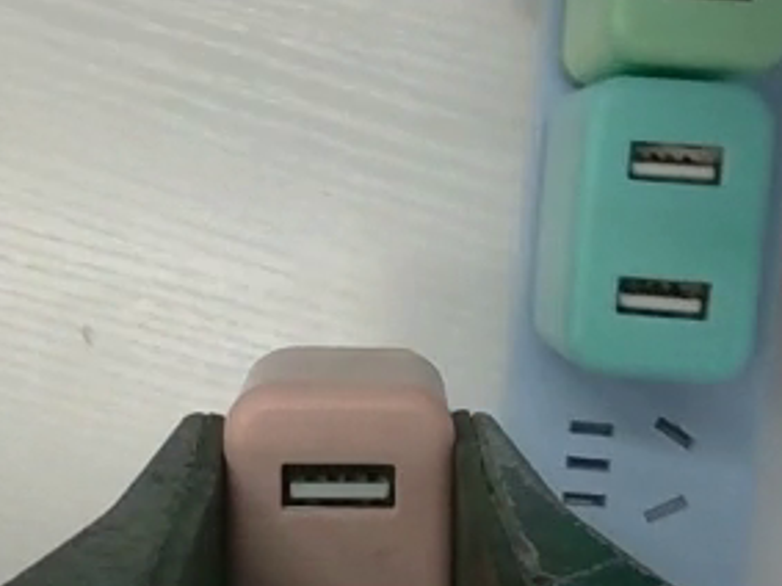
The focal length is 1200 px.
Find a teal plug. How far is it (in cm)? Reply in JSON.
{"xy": [656, 186], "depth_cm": 16.0}
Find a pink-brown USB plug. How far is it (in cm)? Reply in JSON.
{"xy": [338, 435], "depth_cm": 12.9}
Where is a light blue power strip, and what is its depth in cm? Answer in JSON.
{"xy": [639, 449], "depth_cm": 20.9}
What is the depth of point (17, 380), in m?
0.254
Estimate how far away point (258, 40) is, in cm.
24.1
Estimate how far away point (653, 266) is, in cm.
16.1
